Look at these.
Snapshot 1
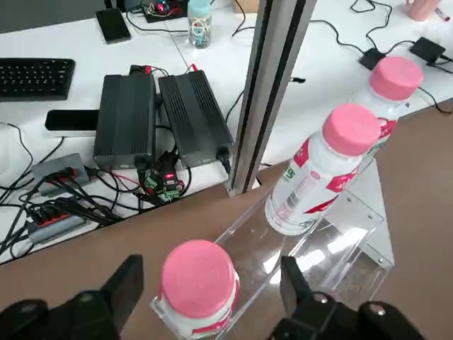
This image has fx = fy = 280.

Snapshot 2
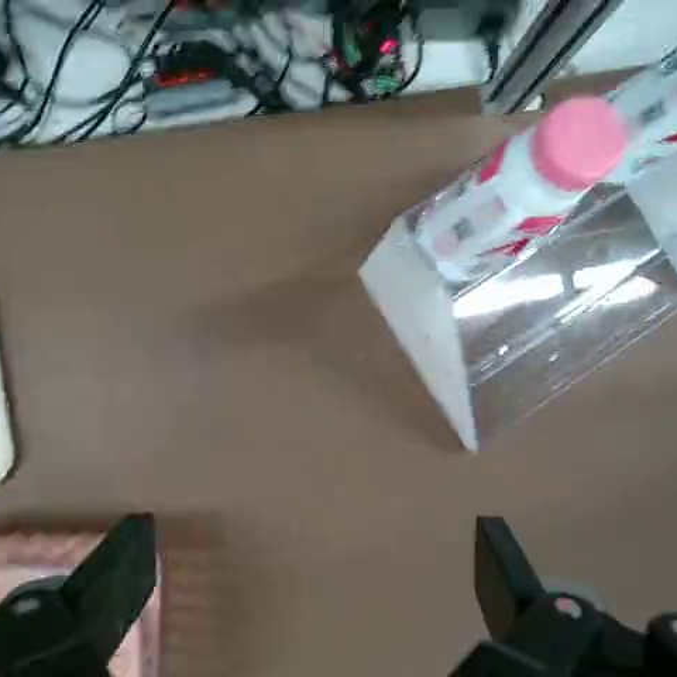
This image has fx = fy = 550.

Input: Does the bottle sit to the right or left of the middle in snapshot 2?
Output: right
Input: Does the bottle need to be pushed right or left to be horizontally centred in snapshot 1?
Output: left
